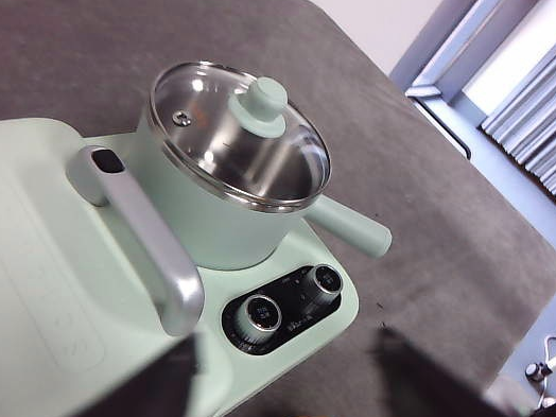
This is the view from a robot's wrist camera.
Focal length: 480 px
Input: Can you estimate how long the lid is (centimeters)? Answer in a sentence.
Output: The longest measurement of the lid is around 15.0 centimetres.
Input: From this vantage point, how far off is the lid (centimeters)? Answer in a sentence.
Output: The distance between the lens and the lid is 36.1 centimetres.
